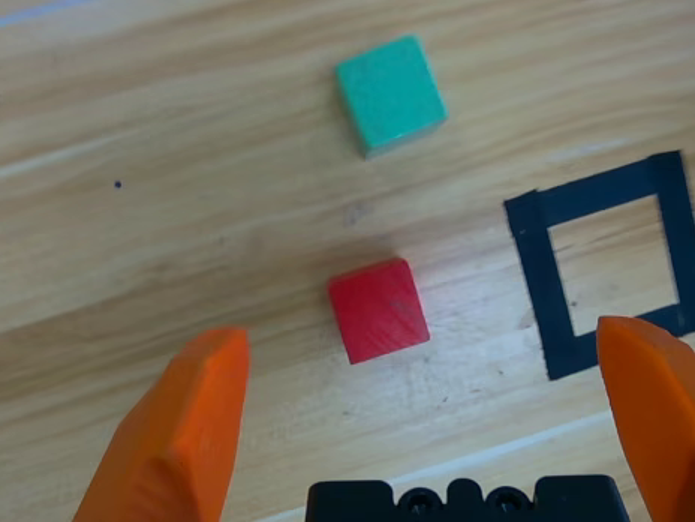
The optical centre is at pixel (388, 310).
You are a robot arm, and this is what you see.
**Assuming the axes x forward, y right, z up, what is the location of the tape rectangle in mm relative to the camera?**
(323, 122, 27)

